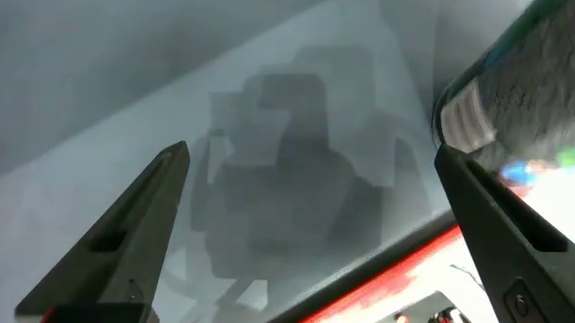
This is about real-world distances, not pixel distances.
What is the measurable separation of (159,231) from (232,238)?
7.3 centimetres

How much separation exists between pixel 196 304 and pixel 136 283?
0.297ft

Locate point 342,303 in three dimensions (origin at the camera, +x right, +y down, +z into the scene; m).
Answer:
(0.028, 0.074, 0.162)

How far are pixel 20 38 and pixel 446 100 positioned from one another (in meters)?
0.268

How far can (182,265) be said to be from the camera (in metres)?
0.168

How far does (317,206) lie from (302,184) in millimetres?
14

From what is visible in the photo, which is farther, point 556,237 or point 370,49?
point 370,49

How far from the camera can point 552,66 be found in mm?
94

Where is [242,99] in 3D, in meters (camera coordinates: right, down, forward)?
(-0.026, -0.037, 0.189)

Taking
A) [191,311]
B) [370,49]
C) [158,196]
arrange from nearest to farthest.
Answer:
[158,196] → [191,311] → [370,49]

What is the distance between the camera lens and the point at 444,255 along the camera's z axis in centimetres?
16.3

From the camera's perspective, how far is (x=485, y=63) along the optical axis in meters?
0.131

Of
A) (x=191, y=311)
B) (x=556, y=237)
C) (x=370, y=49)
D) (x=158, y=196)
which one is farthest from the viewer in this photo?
(x=370, y=49)

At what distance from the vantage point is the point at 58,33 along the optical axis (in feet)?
0.692

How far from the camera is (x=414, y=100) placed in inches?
7.08

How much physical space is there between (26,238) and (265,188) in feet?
0.449

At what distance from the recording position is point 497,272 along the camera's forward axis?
0.289 feet

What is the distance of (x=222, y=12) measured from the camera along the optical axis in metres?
0.204

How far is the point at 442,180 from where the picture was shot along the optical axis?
0.405ft

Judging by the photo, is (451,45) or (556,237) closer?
(556,237)

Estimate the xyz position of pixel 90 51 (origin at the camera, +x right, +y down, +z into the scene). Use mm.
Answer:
(-126, -71, 205)

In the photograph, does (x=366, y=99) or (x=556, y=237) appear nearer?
(x=556, y=237)

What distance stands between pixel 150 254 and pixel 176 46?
150 mm
